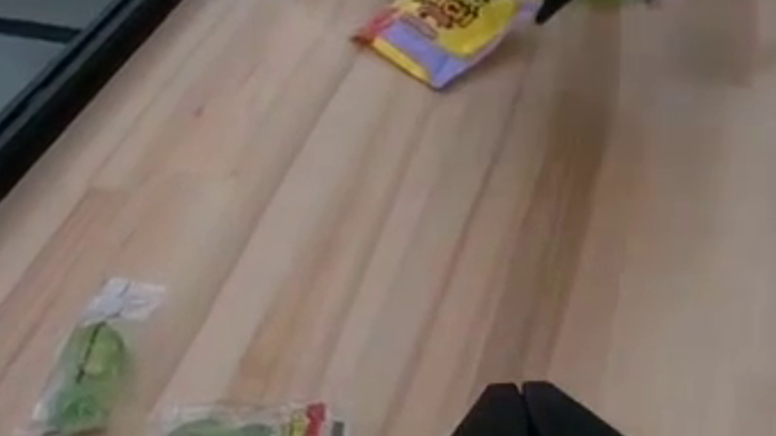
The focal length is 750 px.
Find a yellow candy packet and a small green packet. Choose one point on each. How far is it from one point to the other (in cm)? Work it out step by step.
Yellow candy packet: at (444, 26), depth ≈ 40.7 cm
Small green packet: at (86, 386), depth ≈ 27.9 cm
Gap across the image ≈ 22.6 cm
Depth gap = 40.7 - 27.9 = 12.8 cm
Straight-line distance = sqrt(gap across the image^2 + depth gap^2) = sqrt(22.6^2 + 12.8^2) = 26.0 cm
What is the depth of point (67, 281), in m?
0.323
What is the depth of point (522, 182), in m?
0.344
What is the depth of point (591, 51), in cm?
40.4
